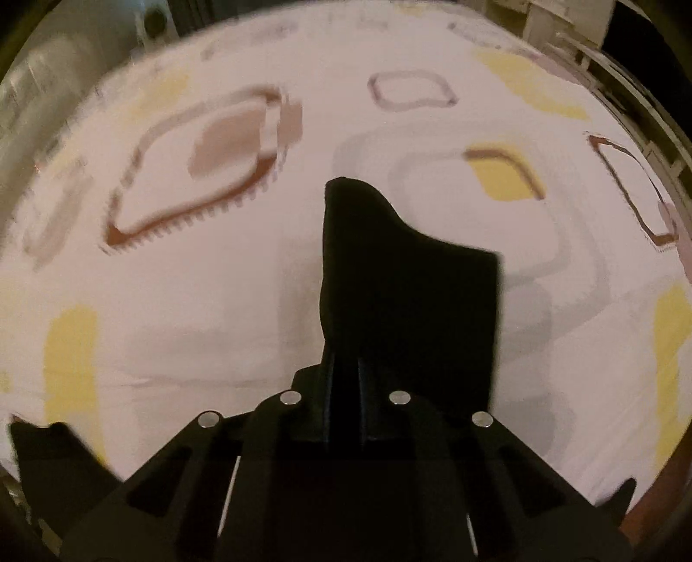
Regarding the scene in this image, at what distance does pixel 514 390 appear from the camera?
133mm

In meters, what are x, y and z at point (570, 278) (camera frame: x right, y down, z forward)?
(0.179, -0.001, 0.156)

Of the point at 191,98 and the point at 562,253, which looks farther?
the point at 191,98

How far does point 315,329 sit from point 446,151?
0.191 meters

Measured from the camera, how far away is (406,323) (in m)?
0.148

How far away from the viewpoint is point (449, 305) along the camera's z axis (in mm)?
153

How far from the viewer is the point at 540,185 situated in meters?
0.191

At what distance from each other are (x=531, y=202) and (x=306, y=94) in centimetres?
27.9

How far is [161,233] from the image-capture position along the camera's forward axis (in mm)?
201

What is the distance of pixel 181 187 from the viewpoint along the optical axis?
22.2cm

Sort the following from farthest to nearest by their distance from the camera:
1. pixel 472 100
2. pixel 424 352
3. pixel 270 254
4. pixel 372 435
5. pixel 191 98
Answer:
pixel 191 98
pixel 472 100
pixel 270 254
pixel 424 352
pixel 372 435

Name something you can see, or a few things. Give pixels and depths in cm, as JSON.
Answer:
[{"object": "sheet", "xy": [173, 324], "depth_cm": 16.6}, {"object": "pants", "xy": [402, 294], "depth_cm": 15.4}]

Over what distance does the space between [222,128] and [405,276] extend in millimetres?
276

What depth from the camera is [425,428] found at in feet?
0.210

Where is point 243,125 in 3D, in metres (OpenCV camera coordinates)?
(-0.118, -0.177, 0.252)

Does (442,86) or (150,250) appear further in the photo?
(442,86)

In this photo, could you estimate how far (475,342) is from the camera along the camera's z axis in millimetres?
146

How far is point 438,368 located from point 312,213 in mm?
138
